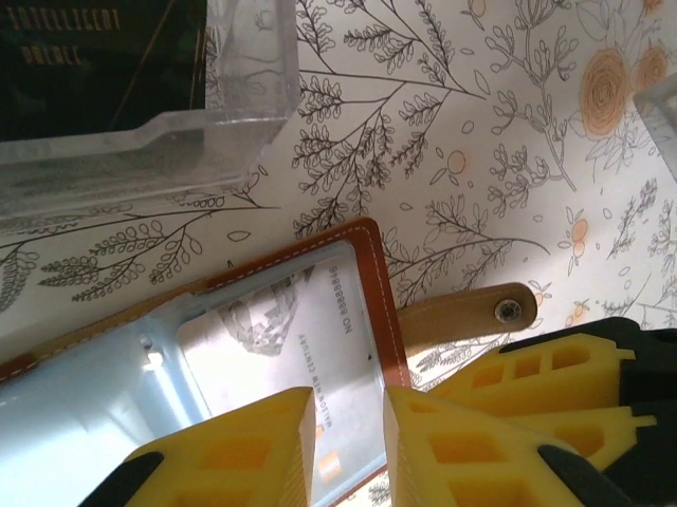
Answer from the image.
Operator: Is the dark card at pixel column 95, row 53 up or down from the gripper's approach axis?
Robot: Up.
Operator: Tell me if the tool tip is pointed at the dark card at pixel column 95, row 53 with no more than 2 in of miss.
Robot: No.
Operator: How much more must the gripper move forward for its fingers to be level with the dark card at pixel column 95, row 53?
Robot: Approx. 0.7 cm.
